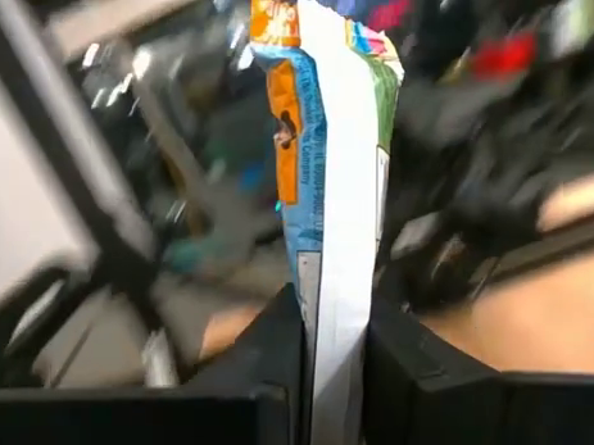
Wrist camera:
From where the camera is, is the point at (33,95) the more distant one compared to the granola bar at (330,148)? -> yes
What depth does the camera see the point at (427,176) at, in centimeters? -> 39.5 cm
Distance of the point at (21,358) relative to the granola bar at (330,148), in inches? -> 26.4 in
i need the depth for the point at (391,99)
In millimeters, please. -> 97 mm
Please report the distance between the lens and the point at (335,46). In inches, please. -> 3.6 in
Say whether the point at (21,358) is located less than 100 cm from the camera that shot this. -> yes
